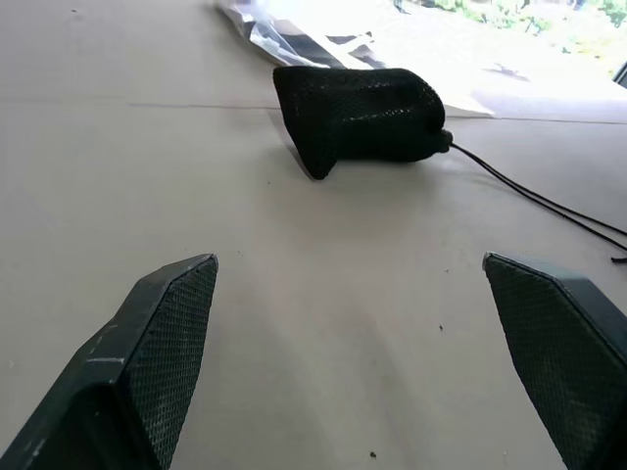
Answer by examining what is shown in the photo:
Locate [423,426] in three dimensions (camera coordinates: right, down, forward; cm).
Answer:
(4.0, 6.9, 14.1)

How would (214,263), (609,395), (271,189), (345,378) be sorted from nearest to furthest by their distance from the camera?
(609,395) < (214,263) < (345,378) < (271,189)

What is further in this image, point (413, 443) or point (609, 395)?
point (413, 443)

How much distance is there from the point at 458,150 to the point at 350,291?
0.694 feet

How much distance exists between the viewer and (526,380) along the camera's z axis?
3.27 inches

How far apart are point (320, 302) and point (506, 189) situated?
206 mm

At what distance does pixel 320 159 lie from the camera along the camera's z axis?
24.9cm

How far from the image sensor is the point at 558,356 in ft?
0.23

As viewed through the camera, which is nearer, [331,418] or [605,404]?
[605,404]

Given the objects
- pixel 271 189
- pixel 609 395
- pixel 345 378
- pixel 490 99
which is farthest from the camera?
pixel 490 99

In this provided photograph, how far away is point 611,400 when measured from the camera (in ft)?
0.20

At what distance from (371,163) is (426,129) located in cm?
4.5

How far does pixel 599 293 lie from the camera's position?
71 mm

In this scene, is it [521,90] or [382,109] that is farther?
[521,90]

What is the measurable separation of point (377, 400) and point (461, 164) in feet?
0.76

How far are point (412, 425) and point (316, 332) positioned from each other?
0.05 metres

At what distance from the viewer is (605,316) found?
2.55 inches

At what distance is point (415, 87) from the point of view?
10.65 inches

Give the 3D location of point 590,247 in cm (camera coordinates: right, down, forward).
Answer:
(19.5, 0.7, 27.0)

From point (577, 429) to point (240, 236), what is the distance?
0.514 feet

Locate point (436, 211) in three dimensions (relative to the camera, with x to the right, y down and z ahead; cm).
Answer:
(8.2, -1.7, 25.9)

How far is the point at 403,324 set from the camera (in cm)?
17.4

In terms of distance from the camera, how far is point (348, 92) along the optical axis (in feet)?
0.84
